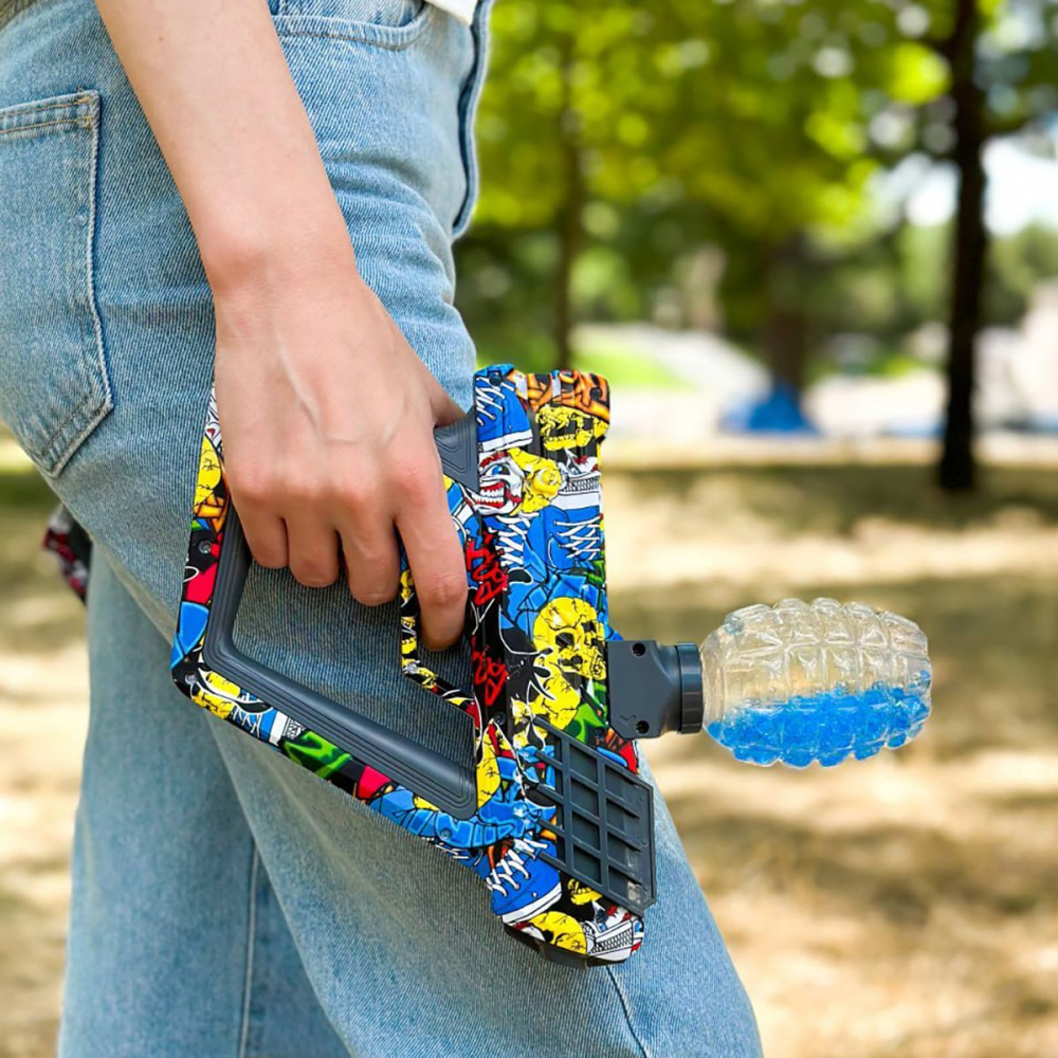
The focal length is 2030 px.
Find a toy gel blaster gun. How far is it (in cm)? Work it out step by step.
Location: (548, 677)
Edge pixels: (183, 598), (913, 735)
Size in the image = sqrt((913 - 183)^2 + (735 - 598)^2) = 743 px
True size ≈ 33.9 cm
Distance from the camera = focal length * true size / size in the image = 2030 * 33.9 / 743 = 92.6 cm
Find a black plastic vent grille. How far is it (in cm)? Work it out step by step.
Location: (602, 822)
Edge pixels: (545, 723), (638, 913)
Size in the image = sqrt((638 - 545)^2 + (913 - 723)^2) = 212 px
True size ≈ 9.5 cm
Distance from the camera = focal length * true size / size in the image = 2030 * 9.5 / 212 = 91.0 cm
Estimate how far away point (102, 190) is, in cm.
95.4
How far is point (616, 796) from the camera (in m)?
0.92
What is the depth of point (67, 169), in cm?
95.5
